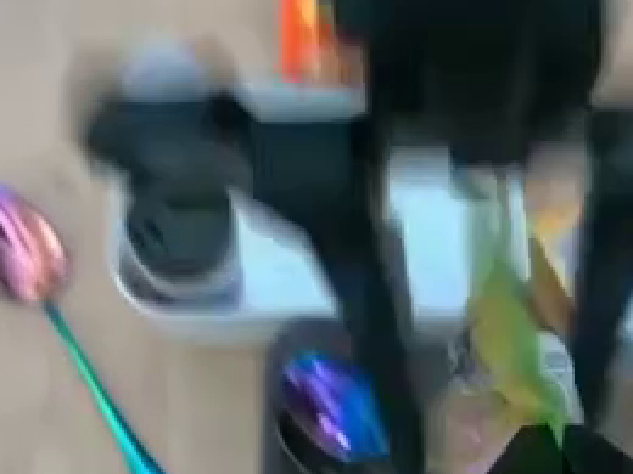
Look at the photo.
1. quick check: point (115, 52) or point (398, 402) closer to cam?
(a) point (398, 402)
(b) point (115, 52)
a
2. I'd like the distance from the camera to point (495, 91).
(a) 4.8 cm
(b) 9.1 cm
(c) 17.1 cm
c
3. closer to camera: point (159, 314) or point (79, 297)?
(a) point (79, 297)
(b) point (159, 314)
b
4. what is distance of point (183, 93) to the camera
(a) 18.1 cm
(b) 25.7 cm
a
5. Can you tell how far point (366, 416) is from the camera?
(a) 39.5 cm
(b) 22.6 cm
a
